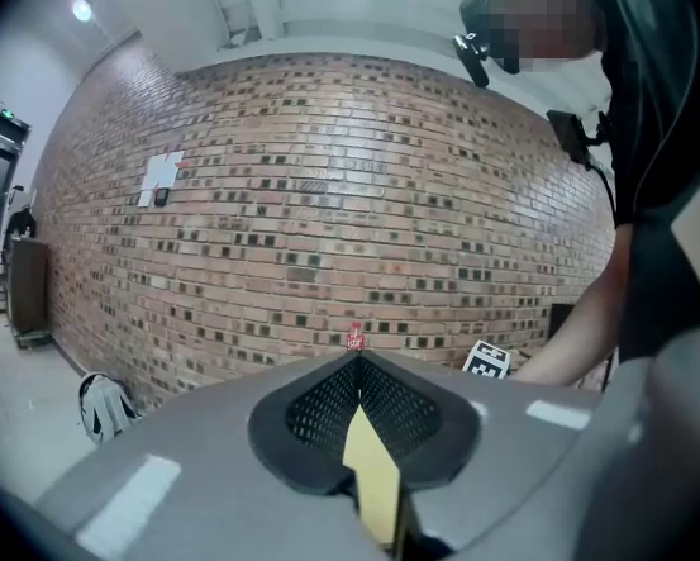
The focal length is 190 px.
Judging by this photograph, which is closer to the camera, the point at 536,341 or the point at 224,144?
the point at 224,144

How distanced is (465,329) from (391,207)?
2.018ft

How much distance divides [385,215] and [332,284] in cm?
34.1

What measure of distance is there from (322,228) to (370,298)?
327 millimetres

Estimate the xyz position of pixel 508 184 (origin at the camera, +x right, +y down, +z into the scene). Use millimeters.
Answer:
(821, -488, 729)

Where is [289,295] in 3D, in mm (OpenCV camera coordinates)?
(-233, 60, 723)

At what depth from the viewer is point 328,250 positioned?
0.721 m

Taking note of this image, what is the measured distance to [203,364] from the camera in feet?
2.365

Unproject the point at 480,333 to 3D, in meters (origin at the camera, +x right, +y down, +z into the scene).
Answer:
(0.580, 0.252, 0.744)

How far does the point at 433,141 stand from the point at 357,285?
767 mm

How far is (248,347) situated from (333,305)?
39.2 centimetres

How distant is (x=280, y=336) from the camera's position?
726mm

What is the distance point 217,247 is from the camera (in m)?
0.711

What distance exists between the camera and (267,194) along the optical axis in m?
0.709

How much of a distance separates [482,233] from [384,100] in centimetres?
81.9

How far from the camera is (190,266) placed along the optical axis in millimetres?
710

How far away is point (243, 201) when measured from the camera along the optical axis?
0.707 metres

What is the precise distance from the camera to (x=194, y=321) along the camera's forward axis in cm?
71.6

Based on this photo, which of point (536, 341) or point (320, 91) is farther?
point (536, 341)

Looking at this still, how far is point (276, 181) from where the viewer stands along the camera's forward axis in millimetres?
708
